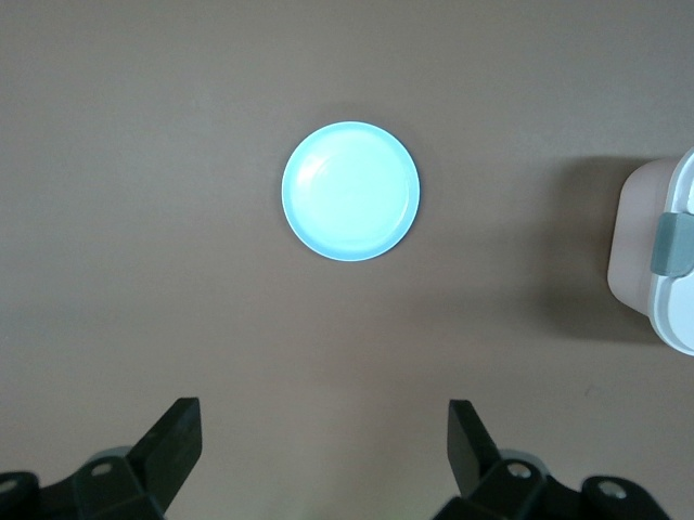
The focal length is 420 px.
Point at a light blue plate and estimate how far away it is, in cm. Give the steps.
Location: (350, 183)
Endpoints: (350, 121), (350, 260)
Apparent size = 260 - 121 = 139 px
Physical size ~ 18.4 cm
Distance from the camera = focal length * physical size / apparent size = 420 * 18.4 / 139 = 55.6 cm
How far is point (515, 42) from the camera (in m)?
0.54
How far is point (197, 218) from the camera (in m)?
0.59
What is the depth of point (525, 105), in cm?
55.1
